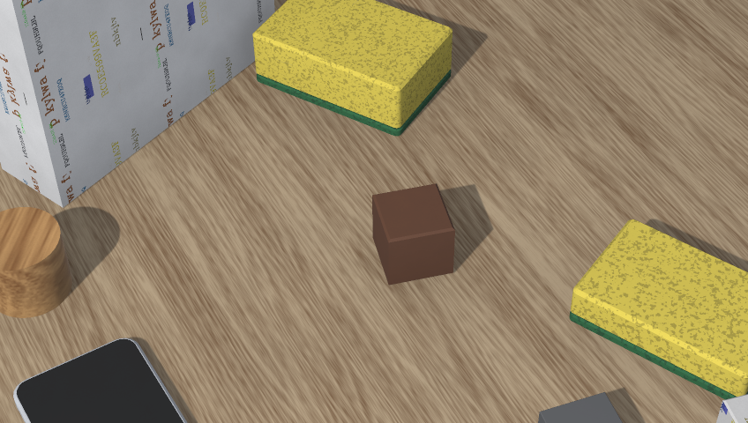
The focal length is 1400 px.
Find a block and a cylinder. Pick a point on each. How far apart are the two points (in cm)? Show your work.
Block: pixel (413, 233), depth ~ 77.6 cm
Cylinder: pixel (32, 263), depth ~ 76.1 cm
Gap across the image ~ 20.8 cm
Depth gap = 77.6 - 76.1 = 1.5 cm
Straight-line distance = sqrt(gap across the image**2 + depth gap**2) = sqrt(20.8**2 + 1.5**2) = 20.9 cm
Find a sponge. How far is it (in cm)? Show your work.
Location: (355, 59)
Opposite edges: (266, 20), (440, 88)
Span in the image = sqrt((440 - 266)**2 + (88 - 20)**2) = 187 px
Real span ~ 12.1 cm
Depth = focal length * real span / span in the image = 1400 * 12.1 / 187 = 90.6 cm
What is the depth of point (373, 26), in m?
0.900
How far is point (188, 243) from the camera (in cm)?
82.5
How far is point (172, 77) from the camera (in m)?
0.875
